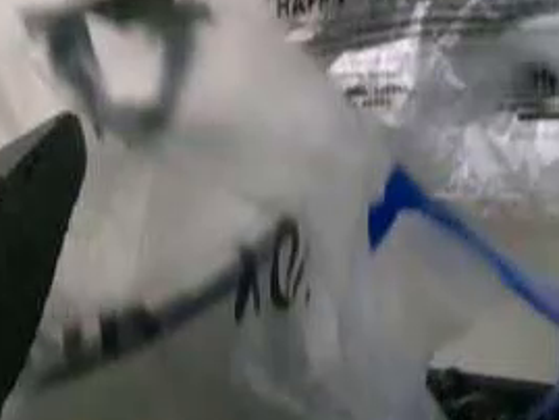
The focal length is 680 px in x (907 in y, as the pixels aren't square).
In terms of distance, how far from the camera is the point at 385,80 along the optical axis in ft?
1.514

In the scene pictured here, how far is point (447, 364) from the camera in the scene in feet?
1.977

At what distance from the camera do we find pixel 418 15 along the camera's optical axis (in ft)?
1.445

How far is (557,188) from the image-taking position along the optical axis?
1.370 ft

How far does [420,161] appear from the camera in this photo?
0.459 m

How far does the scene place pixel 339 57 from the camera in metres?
0.481

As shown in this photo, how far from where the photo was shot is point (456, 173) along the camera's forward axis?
450mm

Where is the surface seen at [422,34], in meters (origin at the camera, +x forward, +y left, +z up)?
(0.442, -0.096, 0.088)

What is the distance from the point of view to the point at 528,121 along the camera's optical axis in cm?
42.0

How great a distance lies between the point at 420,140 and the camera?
17.98 inches
